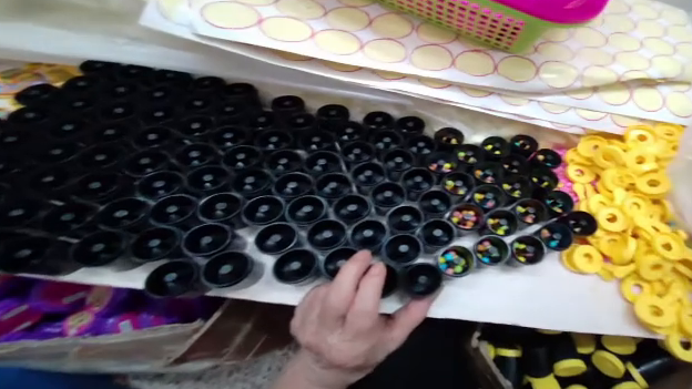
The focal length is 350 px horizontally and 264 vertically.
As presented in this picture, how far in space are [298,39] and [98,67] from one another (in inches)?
8.28

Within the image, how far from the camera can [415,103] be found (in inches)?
13.26

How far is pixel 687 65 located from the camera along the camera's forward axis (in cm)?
26.9

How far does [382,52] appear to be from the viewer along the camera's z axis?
311 mm

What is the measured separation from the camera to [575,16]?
0.20 meters

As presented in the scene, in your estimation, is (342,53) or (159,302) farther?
(159,302)

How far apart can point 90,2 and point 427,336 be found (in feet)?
1.78

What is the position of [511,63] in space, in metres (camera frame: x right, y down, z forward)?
(0.153, -0.166, 0.294)

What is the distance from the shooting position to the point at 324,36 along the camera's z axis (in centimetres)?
31.5

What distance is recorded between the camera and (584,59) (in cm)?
28.3

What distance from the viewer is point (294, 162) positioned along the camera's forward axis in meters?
0.35

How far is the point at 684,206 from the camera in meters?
0.26

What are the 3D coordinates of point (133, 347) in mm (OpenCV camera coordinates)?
(-196, 194, 510)

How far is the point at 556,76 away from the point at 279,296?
1.151 ft

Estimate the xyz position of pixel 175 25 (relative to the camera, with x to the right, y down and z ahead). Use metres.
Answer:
(-0.136, -0.183, 0.315)

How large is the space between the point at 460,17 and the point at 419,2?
0.139ft

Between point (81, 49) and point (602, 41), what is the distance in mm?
544

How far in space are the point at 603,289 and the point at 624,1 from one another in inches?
17.64

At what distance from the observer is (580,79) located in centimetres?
27.9

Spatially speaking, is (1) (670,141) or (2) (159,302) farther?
(2) (159,302)
